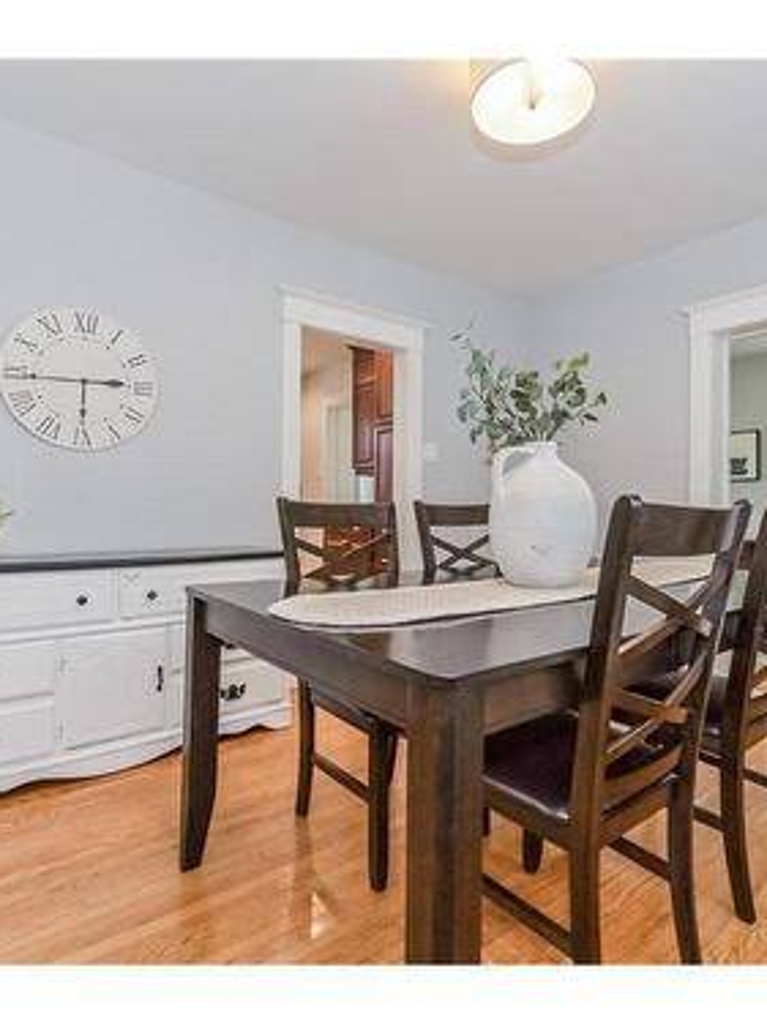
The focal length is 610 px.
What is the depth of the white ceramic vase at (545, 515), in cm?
157.6
